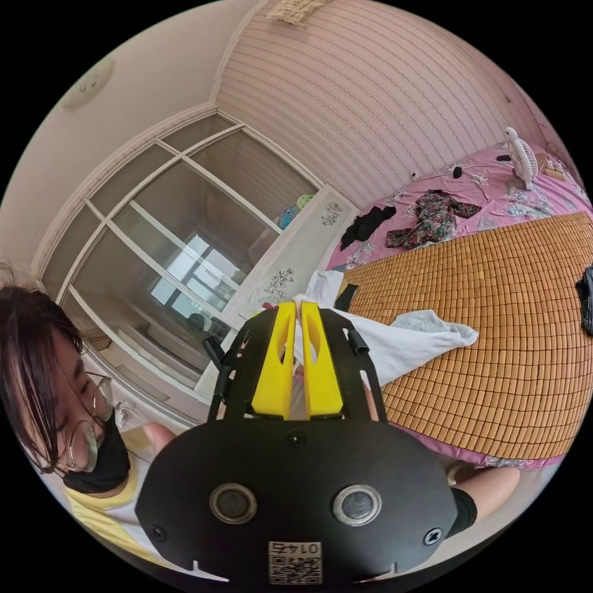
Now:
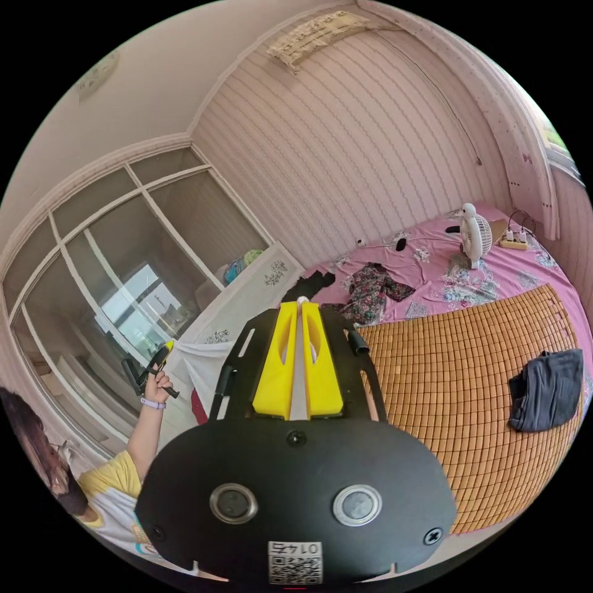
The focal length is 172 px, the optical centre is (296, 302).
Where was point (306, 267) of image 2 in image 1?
[360, 207]
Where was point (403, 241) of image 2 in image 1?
[459, 169]
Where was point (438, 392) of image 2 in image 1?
[523, 292]
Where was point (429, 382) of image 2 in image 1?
[513, 283]
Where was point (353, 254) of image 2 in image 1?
[410, 187]
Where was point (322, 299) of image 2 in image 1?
[385, 230]
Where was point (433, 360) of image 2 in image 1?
[512, 264]
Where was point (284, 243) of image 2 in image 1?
[334, 185]
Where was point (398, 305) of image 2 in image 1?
[468, 221]
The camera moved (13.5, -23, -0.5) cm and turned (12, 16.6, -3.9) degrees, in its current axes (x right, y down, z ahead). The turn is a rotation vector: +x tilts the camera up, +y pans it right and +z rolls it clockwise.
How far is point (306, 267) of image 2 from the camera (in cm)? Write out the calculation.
Same point in image 1: (360, 207)
Lens distortion: too large to triangulate
Depth ≈ 219.2 cm
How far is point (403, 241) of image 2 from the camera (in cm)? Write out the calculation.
Same point in image 1: (459, 169)
Lens distortion: too large to triangulate
Depth ≈ 122.2 cm
